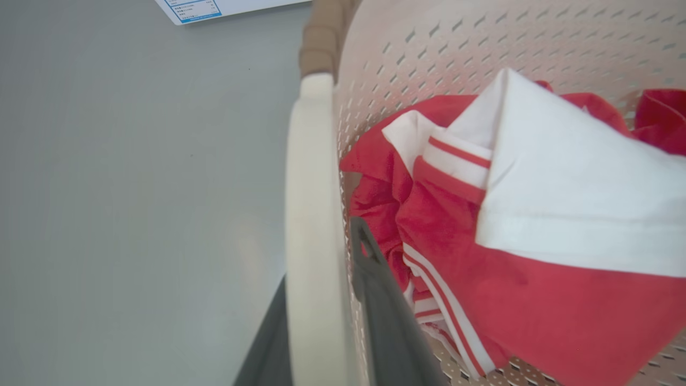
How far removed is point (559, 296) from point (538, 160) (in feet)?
0.222

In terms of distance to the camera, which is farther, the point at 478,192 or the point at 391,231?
the point at 391,231

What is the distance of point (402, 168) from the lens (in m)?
0.166

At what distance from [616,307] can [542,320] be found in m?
0.037

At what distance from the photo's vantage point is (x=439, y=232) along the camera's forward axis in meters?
0.151

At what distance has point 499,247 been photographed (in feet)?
0.412

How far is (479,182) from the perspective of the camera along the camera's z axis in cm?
12.7

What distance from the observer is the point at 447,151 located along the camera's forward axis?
0.441 ft

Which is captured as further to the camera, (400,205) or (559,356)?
(400,205)

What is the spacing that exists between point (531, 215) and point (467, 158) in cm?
3.8

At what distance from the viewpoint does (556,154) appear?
0.111 meters

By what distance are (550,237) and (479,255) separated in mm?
33

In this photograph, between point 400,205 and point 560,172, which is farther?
point 400,205

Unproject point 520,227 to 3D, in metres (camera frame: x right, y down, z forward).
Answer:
(0.083, 0.019, 0.120)

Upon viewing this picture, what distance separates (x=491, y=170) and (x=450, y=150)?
0.021 metres

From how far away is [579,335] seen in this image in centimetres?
12.1

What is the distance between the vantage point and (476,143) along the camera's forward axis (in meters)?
0.126

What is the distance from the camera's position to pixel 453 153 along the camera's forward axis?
0.132m

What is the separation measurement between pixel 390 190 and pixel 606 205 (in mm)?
110

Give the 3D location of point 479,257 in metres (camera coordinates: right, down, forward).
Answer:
(0.073, 0.038, 0.137)

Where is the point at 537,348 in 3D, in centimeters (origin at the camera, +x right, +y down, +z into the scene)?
(9.7, 8.1, 12.4)
